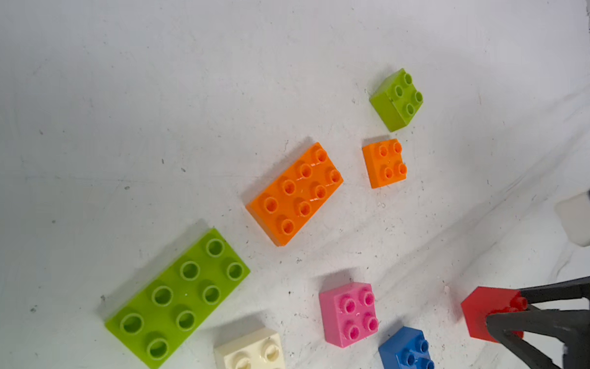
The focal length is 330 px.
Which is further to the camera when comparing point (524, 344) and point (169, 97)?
point (524, 344)

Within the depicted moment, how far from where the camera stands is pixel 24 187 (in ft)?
0.508

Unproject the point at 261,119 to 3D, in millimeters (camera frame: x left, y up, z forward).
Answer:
(19, 37, 215)

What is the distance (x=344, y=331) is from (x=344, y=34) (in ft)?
0.666

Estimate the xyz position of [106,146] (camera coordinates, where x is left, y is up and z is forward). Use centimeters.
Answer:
(8.8, 1.6, 17.2)

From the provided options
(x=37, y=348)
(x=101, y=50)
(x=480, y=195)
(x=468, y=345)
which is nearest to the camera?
(x=37, y=348)

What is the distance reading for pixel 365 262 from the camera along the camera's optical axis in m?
0.240

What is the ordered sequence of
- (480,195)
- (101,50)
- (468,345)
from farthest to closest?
(480,195) → (468,345) → (101,50)

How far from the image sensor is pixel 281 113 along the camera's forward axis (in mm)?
223

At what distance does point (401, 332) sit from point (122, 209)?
20.5 cm

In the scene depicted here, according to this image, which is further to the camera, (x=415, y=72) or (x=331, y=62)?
(x=415, y=72)

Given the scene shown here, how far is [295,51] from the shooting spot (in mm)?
235

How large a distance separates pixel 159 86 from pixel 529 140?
42.4 cm

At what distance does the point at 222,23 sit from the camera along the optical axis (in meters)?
0.212

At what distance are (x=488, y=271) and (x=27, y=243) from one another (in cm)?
35.9

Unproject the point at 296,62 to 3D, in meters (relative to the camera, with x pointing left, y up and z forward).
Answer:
(-0.003, 0.077, 0.235)

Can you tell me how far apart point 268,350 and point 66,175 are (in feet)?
0.407

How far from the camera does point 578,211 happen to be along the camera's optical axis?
17.5 centimetres

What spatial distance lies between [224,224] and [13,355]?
100mm

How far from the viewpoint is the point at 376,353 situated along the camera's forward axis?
9.15 inches

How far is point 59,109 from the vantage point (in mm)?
165

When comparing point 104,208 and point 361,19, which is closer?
point 104,208

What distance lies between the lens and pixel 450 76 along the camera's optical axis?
12.78 inches
